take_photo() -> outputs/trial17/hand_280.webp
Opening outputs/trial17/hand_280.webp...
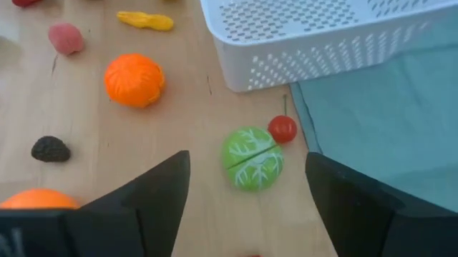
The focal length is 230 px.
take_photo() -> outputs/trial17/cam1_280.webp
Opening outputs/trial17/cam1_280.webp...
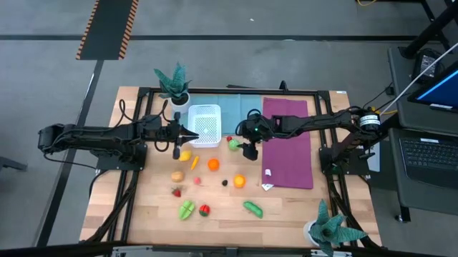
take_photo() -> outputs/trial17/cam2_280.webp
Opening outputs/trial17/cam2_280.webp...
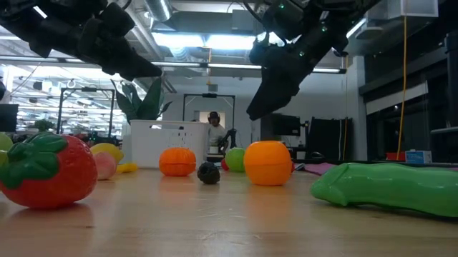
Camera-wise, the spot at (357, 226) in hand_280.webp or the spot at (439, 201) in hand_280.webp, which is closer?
the spot at (357, 226) in hand_280.webp
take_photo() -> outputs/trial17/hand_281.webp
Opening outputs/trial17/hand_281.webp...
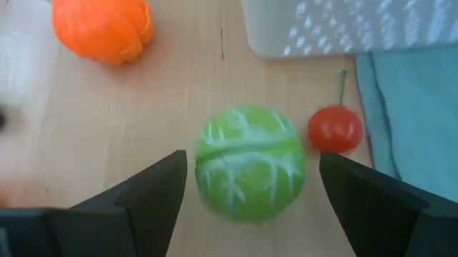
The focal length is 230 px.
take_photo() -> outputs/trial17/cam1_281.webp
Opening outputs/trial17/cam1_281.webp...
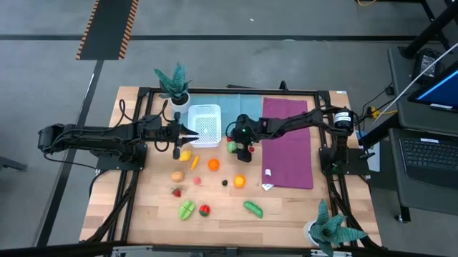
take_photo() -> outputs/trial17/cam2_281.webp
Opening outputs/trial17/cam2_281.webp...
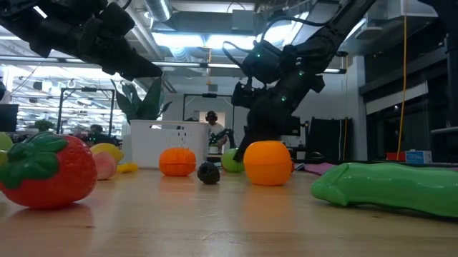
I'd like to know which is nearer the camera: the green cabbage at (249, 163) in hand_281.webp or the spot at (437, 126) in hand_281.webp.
the green cabbage at (249, 163) in hand_281.webp
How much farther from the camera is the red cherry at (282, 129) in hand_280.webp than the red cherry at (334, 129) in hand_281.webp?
90 mm
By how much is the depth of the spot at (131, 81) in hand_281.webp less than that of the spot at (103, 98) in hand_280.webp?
89 mm
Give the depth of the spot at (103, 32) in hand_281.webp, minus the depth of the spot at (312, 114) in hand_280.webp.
-96 mm
